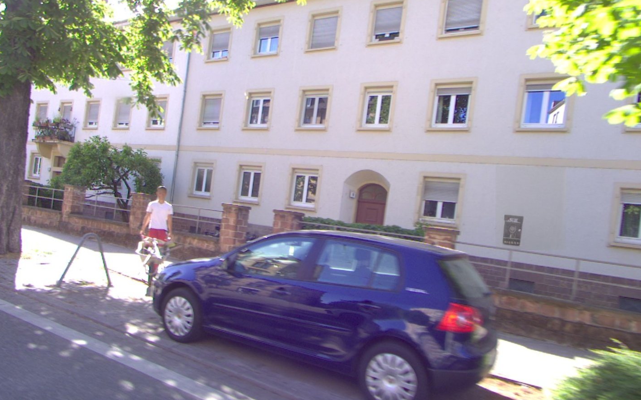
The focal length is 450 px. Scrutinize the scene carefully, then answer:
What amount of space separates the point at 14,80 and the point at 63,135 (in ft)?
61.9

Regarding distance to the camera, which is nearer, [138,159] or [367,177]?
[367,177]

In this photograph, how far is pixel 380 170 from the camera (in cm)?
1583

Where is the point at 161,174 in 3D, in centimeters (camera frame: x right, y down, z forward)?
(-769, -116, 2143)

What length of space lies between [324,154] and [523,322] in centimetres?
1068

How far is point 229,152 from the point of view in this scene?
19432mm

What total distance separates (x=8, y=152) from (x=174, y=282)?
5554 millimetres

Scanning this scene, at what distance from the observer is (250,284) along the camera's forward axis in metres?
4.54

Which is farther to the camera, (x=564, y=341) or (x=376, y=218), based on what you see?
(x=376, y=218)

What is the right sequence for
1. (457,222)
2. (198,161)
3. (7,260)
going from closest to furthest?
(7,260), (457,222), (198,161)

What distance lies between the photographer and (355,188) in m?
16.8

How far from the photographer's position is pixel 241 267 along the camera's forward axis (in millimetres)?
4826

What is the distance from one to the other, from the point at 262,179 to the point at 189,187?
420 centimetres

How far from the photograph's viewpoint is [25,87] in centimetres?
859

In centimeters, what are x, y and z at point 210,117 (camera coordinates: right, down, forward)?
(-504, -364, 2052)

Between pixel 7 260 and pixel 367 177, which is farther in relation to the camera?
pixel 367 177

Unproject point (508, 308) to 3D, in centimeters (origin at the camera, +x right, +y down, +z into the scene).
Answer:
(328, 183, 777)

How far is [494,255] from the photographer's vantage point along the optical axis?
537 inches

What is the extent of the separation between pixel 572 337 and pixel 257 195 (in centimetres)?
1566

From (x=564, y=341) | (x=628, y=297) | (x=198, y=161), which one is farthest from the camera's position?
(x=198, y=161)

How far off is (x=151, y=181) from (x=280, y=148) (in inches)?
224

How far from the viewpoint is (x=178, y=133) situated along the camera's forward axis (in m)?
21.2

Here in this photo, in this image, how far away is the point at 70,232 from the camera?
1445 cm
